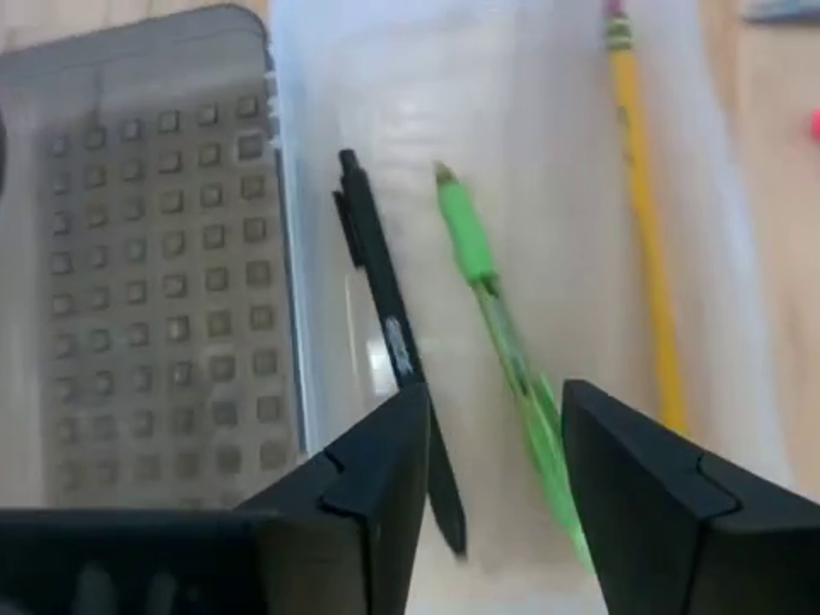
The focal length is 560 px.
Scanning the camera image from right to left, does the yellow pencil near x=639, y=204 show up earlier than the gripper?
yes
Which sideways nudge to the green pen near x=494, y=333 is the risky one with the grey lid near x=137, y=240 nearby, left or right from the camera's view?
left
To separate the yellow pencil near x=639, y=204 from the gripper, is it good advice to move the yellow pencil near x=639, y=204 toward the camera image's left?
no
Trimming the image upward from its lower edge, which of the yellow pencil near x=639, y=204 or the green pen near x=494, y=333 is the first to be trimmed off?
the green pen
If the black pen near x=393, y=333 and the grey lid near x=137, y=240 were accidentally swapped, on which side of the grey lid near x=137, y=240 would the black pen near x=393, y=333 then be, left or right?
left
